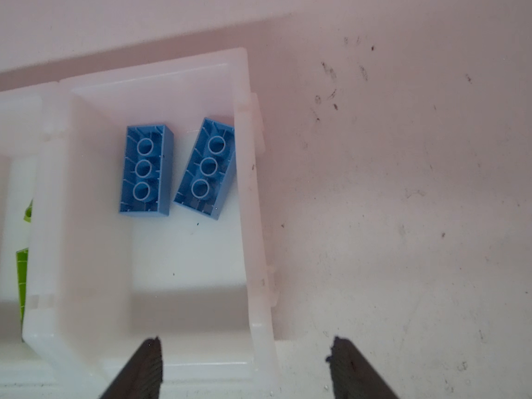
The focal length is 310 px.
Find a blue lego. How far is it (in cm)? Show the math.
Position in the image: (208, 175)
Endpoints: (195, 210), (228, 125)
Size in pixels = √((228 − 195)² + (210 − 125)²) = 91 px
Actual size ≈ 6.3 cm
Distance = focal length × actual size ÷ size in pixels = 310 × 6.3 ÷ 91 = 21.5 cm
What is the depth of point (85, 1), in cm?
31.7
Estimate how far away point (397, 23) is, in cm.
25.2
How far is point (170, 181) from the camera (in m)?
0.238
